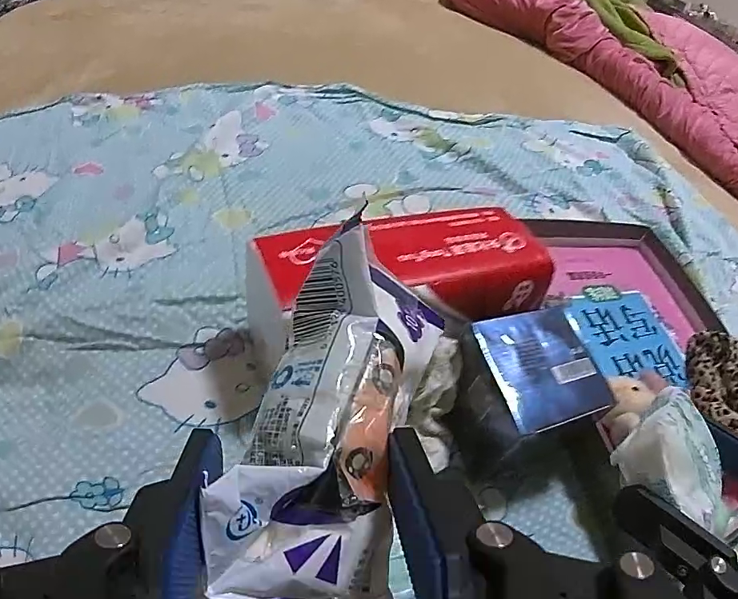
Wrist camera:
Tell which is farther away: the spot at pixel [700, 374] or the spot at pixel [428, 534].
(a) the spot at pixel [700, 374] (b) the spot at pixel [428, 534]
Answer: a
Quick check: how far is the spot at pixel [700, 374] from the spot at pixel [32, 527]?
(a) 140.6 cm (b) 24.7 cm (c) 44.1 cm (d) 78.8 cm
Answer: c
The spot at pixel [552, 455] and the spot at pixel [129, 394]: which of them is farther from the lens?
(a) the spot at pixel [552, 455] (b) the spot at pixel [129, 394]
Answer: a
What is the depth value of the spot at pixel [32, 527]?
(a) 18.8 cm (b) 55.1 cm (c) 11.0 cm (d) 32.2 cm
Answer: a
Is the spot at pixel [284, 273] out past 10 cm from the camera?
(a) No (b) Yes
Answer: b
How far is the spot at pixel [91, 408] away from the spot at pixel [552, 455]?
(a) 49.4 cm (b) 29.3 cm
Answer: b
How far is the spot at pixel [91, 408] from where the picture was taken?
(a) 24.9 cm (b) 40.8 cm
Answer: a
